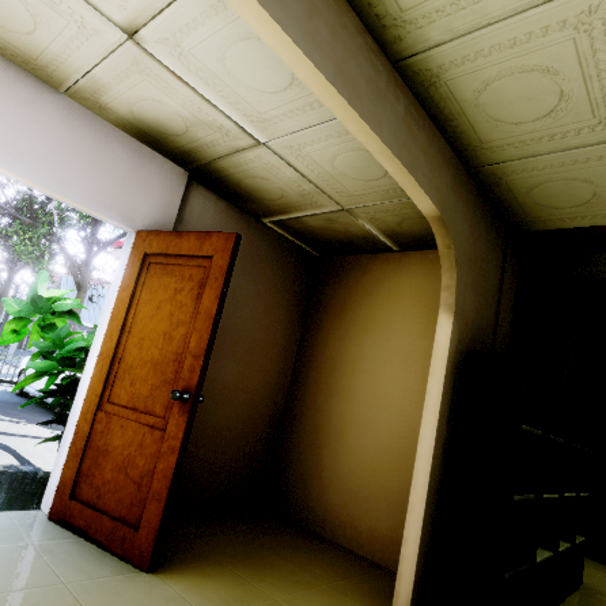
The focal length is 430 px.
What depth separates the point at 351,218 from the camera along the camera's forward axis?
3.86 metres

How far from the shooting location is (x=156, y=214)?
11.3ft

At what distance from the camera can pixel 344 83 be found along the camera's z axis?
6.10 ft

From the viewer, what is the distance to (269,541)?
3.44 m

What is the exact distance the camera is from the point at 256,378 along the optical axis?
4342 millimetres

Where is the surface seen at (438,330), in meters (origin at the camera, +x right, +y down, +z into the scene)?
(0.86, 0.18, 2.79)

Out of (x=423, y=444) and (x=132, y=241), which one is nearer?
(x=423, y=444)

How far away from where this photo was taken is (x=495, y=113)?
2338 mm

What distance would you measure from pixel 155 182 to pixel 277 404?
2.50m

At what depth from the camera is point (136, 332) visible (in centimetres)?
304

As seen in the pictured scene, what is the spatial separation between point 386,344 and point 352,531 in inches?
65.6

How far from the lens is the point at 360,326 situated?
14.3ft

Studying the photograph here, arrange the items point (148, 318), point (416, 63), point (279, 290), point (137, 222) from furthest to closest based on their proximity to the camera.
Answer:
point (279, 290), point (137, 222), point (148, 318), point (416, 63)

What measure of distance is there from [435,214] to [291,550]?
2703mm

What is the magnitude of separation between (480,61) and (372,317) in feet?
8.46

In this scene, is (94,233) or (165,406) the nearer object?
(165,406)

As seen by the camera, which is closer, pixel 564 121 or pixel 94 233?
pixel 564 121

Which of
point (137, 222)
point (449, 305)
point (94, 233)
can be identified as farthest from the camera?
point (94, 233)

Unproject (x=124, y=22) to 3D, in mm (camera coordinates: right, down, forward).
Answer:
(-906, -1415, 2197)

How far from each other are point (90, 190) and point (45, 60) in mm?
811

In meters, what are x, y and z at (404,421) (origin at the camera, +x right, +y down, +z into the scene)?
(0.87, 1.03, 3.76)

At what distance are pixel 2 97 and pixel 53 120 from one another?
299 millimetres

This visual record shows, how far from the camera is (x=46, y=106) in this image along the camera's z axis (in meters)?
2.85
